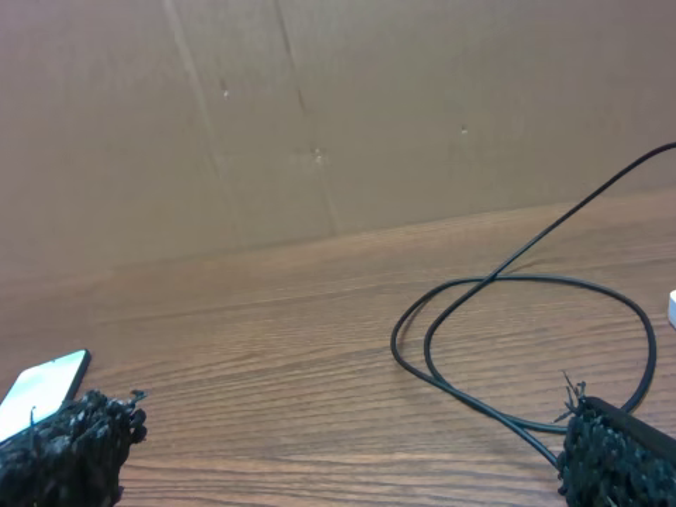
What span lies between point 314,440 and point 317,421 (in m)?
0.017

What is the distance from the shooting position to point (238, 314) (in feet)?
1.711

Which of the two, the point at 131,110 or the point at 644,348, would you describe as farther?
the point at 131,110

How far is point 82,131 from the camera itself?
64.8cm

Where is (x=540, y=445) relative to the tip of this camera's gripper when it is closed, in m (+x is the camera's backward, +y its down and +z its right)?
(-0.182, 0.084, 0.122)

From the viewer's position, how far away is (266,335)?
0.469 meters

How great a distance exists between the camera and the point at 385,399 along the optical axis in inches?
13.84

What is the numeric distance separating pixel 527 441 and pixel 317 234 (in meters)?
0.424

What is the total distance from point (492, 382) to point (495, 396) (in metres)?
0.013

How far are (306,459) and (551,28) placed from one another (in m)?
0.495

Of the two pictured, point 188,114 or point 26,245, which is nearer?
point 188,114

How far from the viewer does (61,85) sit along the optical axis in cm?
62.2

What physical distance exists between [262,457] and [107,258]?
1.754ft

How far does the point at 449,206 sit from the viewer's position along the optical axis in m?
0.599

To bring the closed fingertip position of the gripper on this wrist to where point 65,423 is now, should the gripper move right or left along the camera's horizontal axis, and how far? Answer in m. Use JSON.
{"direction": "left", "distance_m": 0.048}

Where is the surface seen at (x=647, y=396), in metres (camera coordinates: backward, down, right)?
(-0.293, 0.094, 0.204)

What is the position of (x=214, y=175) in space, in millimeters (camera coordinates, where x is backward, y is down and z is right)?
(-642, -109, -172)

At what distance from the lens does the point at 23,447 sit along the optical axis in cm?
6.8

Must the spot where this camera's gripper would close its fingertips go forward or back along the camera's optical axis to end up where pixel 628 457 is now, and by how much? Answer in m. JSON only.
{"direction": "back", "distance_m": 0.021}

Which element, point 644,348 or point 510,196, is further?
point 510,196

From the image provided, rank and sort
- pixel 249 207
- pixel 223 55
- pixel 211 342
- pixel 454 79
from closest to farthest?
pixel 211 342 < pixel 454 79 < pixel 223 55 < pixel 249 207

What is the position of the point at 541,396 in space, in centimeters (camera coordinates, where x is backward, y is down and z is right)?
(-31.6, 10.0, 14.3)

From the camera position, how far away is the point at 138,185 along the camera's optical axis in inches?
26.40

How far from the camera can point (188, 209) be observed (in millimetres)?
673

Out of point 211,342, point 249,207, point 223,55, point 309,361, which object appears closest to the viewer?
point 309,361

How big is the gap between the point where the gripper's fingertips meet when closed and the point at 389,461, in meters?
0.234

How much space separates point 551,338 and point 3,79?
750 mm
